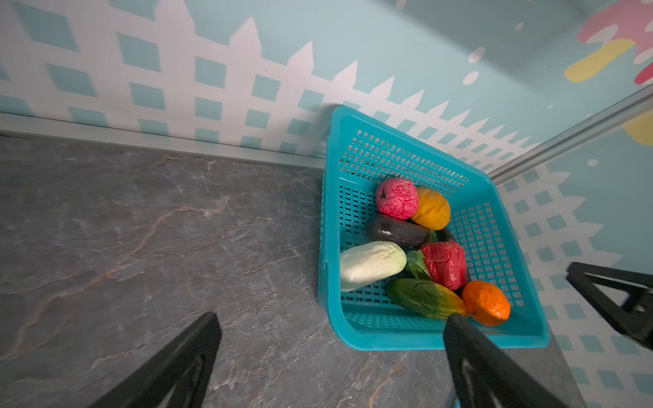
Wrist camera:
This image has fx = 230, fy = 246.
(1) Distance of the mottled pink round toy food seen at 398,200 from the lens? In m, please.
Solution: 0.364 meters
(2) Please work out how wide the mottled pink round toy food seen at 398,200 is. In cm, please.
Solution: 6.8 centimeters
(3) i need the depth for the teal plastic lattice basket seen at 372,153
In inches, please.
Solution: 14.3 inches
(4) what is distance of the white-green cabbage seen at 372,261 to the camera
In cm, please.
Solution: 28.9 centimeters
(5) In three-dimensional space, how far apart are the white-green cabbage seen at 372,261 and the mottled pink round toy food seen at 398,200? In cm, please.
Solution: 11.7 centimeters
